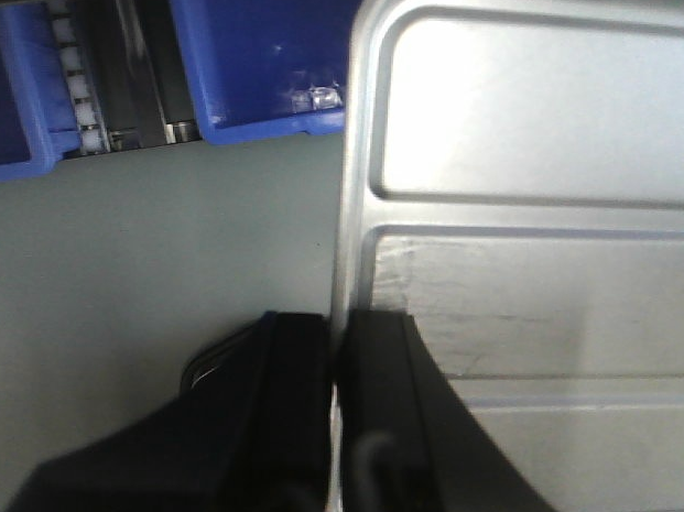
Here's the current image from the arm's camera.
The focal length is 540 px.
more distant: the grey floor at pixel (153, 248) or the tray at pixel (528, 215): grey floor
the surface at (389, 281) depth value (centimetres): 13
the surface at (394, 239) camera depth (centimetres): 12
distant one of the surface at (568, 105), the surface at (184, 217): surface at (184, 217)
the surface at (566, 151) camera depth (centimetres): 12
